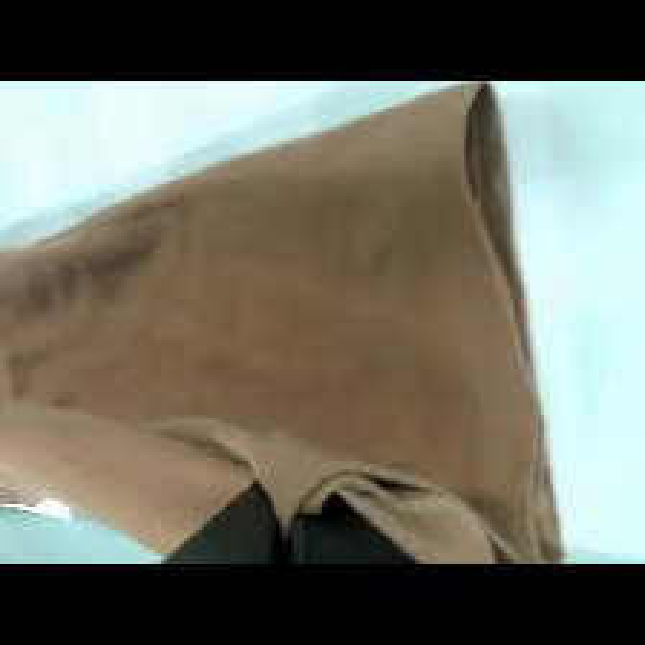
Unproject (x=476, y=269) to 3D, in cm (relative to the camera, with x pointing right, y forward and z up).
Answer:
(6.4, 21.6, 2.9)

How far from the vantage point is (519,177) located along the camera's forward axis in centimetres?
19.7

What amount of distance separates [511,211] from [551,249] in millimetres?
17

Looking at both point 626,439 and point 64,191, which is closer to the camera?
point 626,439

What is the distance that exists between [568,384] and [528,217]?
0.179ft

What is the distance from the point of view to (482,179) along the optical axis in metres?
0.20

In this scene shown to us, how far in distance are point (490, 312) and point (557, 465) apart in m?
0.06

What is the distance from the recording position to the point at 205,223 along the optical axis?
0.900 ft

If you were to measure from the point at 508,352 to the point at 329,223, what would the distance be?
0.255ft

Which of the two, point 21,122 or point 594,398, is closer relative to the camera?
point 594,398

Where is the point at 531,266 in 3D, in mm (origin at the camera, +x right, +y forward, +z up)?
(78, 204, 28)

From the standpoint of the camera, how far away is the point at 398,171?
21.7 centimetres

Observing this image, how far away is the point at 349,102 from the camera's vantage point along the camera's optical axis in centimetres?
22.2

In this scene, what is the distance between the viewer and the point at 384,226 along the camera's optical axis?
0.23 metres

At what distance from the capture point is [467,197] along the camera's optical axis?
20.8cm

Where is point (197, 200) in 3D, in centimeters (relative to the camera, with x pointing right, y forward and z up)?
(-3.4, 27.4, 6.6)

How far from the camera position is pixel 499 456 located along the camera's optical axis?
0.23 meters

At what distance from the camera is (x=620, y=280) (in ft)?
0.62

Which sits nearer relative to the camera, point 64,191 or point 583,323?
point 583,323

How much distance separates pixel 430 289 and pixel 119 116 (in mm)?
163

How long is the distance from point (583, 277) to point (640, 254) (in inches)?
0.65
